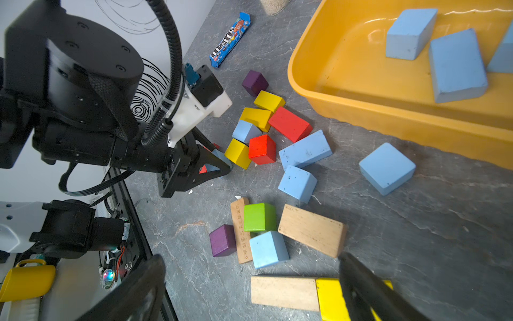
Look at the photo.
Q1. Does dragging the yellow tray at column 362, row 88 leftward take it away from the middle of the image?
A1. no

Q2. From the viewpoint of someone looking out from the camera, is the yellow tray at column 362, row 88 on their right or left?
A2. right

